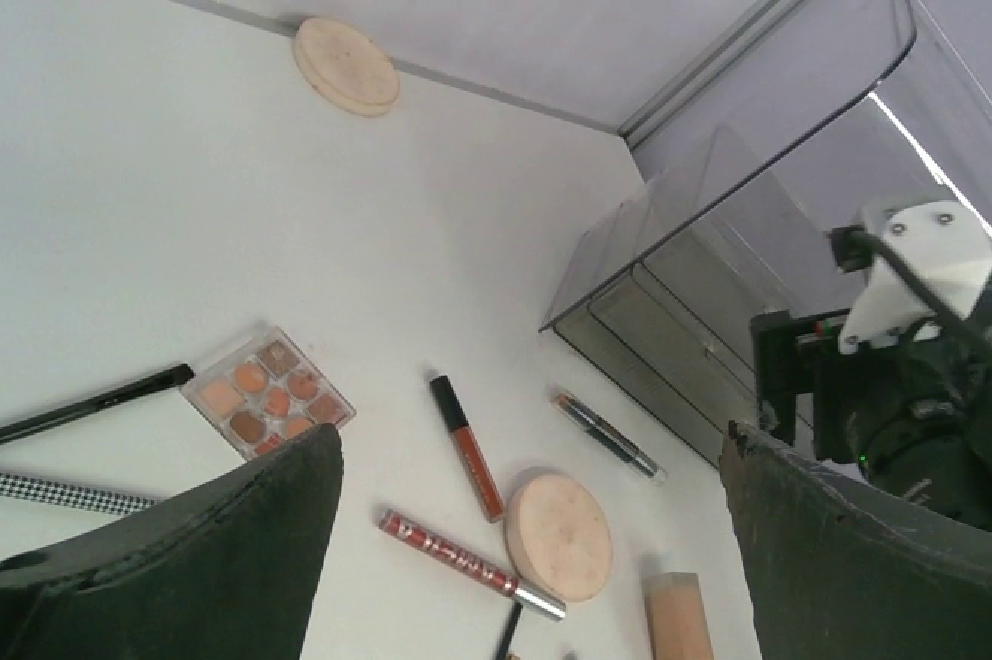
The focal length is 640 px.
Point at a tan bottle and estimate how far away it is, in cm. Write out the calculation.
Position in the image: (671, 590)
Edge pixels: (653, 650), (708, 641)
Apparent size = sqrt((708 - 653)**2 + (650 - 641)**2) = 56 px
True size ~ 3.9 cm
Distance = focal length * true size / apparent size = 640 * 3.9 / 56 = 44.6 cm
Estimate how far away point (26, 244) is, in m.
0.31
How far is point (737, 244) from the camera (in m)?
0.44
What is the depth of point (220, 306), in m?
0.37
